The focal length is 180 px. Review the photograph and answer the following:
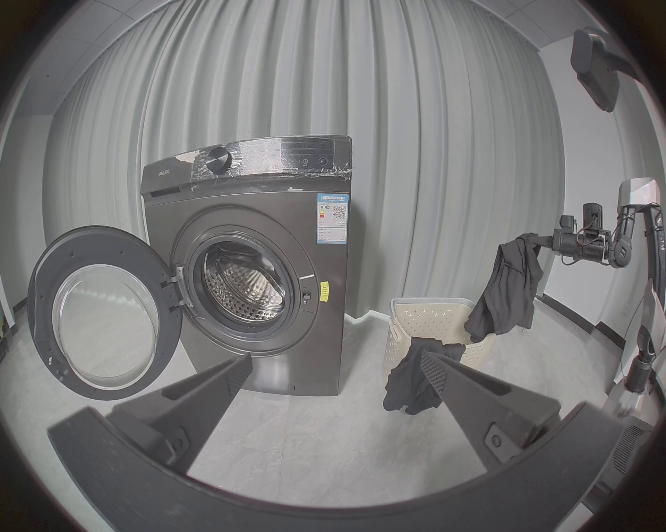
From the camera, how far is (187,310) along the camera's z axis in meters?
0.478

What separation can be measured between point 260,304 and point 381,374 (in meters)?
0.602

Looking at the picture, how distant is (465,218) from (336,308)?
3.341 ft

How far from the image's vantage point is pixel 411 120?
74.3cm

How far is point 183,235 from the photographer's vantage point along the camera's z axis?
0.397 m

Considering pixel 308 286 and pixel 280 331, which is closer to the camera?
pixel 308 286

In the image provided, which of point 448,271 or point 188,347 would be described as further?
point 448,271

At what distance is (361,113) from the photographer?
0.750 meters

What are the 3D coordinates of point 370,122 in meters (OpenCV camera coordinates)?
(0.189, -0.717, 0.747)

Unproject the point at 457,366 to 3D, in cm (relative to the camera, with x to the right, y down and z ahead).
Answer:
(6.1, 4.9, 7.0)

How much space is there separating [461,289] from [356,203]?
0.963 metres

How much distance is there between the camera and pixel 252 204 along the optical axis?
1.222ft

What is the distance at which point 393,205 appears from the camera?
939 mm

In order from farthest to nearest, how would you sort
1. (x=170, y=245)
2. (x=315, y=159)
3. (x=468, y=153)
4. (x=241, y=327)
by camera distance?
(x=468, y=153), (x=241, y=327), (x=170, y=245), (x=315, y=159)

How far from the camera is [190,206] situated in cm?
36.7

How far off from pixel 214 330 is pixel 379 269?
90.6cm

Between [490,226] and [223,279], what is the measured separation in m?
1.583

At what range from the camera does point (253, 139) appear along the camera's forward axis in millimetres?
331

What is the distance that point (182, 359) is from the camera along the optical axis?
0.679 metres

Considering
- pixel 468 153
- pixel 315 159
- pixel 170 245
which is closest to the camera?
pixel 315 159

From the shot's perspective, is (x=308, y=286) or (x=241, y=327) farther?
(x=241, y=327)

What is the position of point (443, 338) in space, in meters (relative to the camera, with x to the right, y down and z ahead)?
(0.517, 0.343, 0.726)

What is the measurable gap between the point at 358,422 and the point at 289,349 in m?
0.374
